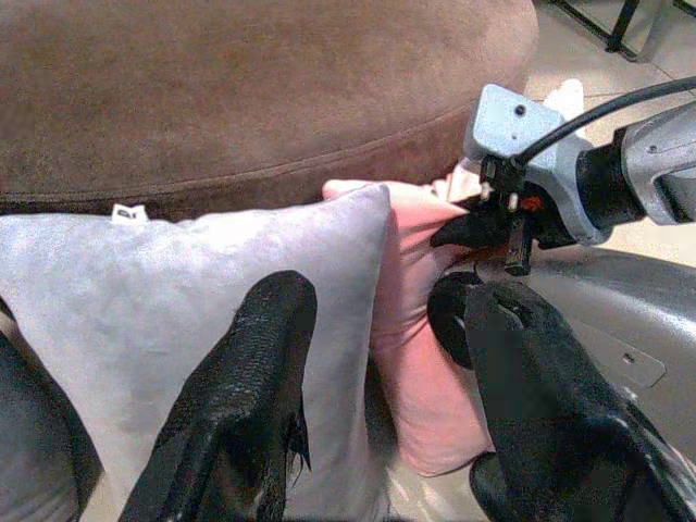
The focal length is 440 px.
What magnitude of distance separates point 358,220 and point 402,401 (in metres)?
0.277

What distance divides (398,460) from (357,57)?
46.5 centimetres

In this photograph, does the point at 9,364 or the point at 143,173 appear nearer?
the point at 143,173

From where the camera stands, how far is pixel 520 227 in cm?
28.1

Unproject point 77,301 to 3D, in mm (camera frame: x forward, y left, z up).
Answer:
(259, 162, -25)

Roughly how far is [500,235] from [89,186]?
0.288 meters

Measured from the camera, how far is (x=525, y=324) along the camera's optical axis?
0.077 meters

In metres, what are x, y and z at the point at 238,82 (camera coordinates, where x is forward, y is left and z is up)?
(0.317, 0.081, 0.127)

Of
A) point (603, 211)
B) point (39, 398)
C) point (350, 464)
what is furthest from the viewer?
point (39, 398)

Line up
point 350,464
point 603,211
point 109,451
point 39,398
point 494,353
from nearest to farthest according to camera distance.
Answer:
point 494,353, point 603,211, point 109,451, point 350,464, point 39,398

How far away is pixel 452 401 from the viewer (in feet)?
1.476

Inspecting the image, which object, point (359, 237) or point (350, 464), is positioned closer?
point (359, 237)

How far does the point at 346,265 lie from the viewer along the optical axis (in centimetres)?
28.5

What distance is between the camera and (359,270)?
0.292m

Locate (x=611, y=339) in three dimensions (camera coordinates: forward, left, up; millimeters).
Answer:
(258, -153, -48)

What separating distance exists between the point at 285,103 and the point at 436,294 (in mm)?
195

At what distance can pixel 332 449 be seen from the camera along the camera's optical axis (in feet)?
1.104

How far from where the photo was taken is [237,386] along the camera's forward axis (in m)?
0.063

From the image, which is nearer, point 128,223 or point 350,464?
point 128,223

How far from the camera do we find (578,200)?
257mm

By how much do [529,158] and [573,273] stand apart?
0.092 m

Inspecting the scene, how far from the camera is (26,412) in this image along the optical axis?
1.345 ft

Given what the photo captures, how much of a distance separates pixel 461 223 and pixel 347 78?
0.457 feet
